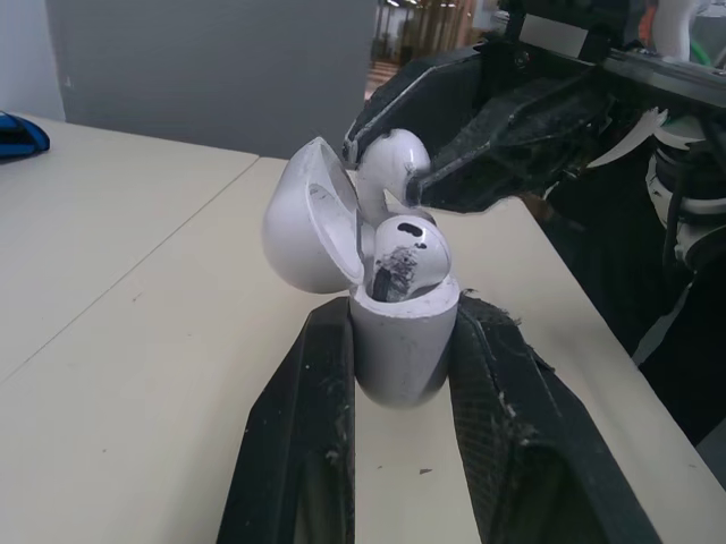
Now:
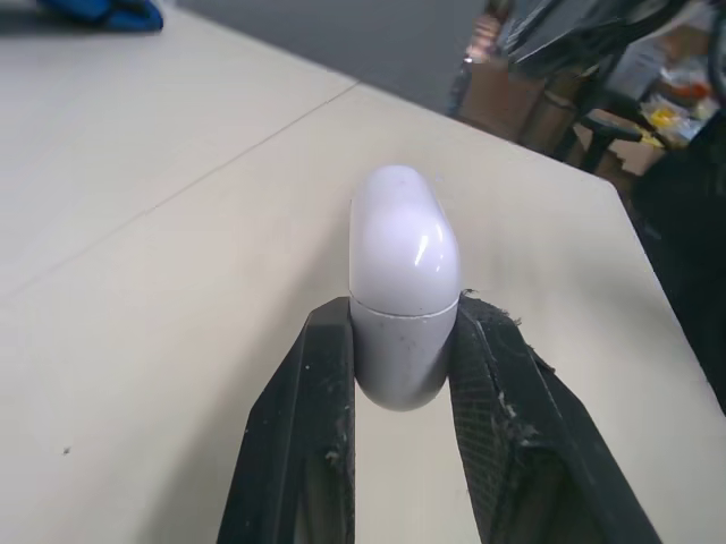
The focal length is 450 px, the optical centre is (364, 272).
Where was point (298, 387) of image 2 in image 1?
on the gripper
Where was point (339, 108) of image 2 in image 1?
[248, 185]
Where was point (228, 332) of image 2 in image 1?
[157, 449]
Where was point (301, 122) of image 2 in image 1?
[210, 209]
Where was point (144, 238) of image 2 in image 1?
[56, 371]
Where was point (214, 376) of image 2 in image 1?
[147, 503]
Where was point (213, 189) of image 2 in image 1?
[126, 300]
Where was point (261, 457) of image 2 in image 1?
on the gripper
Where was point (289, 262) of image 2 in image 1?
[214, 356]
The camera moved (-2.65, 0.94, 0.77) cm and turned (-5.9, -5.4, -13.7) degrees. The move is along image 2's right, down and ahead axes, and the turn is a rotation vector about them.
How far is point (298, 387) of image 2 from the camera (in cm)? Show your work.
Match in image 1: it moves with the camera, so can't triangulate
Estimated depth ≈ 6.5 cm
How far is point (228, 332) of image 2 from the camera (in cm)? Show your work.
Match in image 1: (157, 449)
Lens distortion: small
Corrected for the turn = (157, 449) rotated by (5.9, 5.4, 13.7) degrees = (183, 347)
Parallax in x = 183 - 228 = -45 px
Pixels from centre = 183 - 364 = -181 px
Depth = (focal length × move right - pixels from centre × move ahead) / parallax = (450 × (-2.65) - (-181) × 0.77) / (-45) = (-1192.5 - (-139.37)) / (-45) = -1053.13 / (-45) = 23.4 cm
